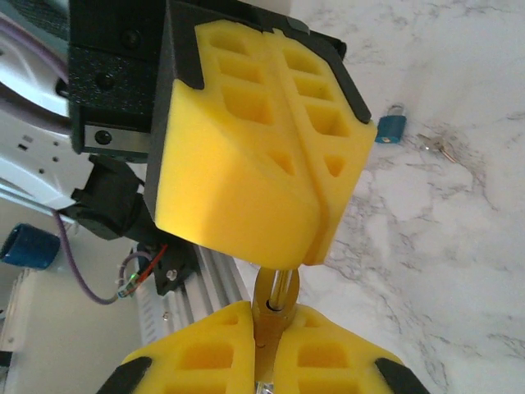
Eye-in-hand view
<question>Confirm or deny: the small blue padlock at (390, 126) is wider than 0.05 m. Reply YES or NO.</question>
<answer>NO.</answer>
